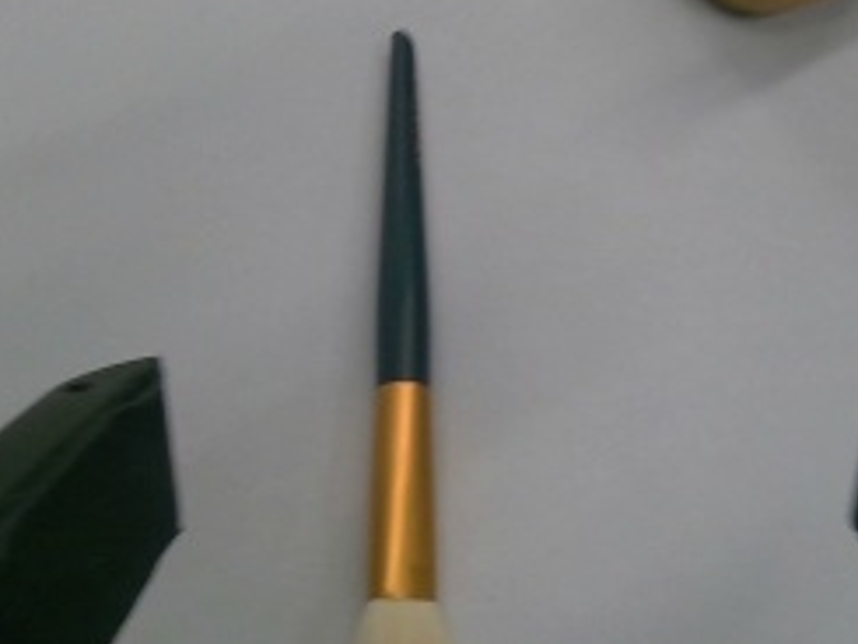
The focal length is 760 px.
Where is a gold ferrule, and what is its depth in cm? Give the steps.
Location: (404, 544)
Endpoints: (402, 383), (402, 596)
Apparent span = 596 - 383 = 213 px
Actual span ≈ 4.5 cm
Distance from the camera = focal length · actual span / apparent span = 760 · 4.5 / 213 = 16.1 cm
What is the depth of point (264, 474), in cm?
16.7
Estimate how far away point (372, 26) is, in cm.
21.6
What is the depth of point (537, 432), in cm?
18.1
